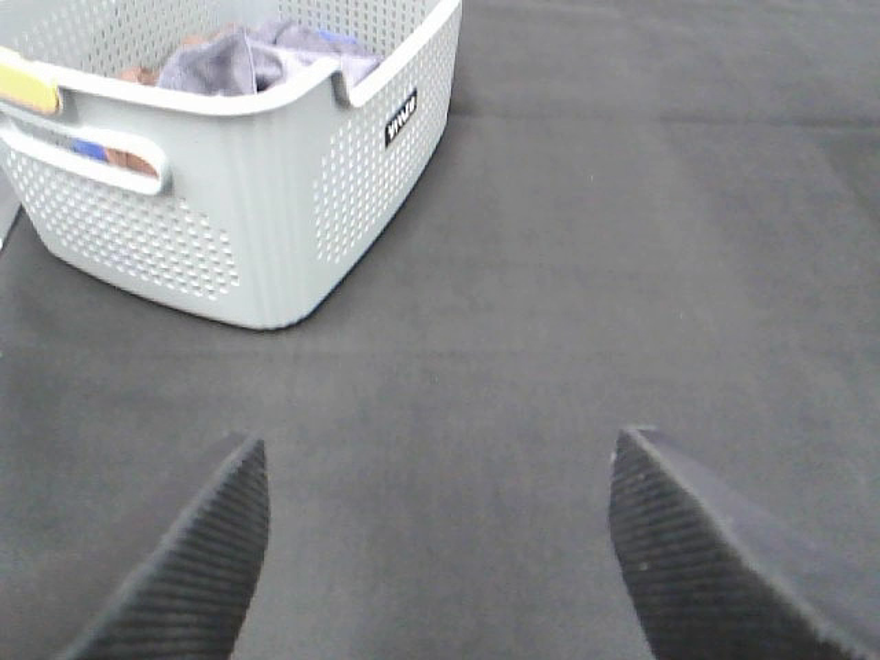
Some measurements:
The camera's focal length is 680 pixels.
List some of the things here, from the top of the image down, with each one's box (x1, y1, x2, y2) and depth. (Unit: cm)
white plastic laundry basket: [0, 0, 461, 329], 40.1 cm
gray cloth: [158, 21, 381, 96], 53.3 cm

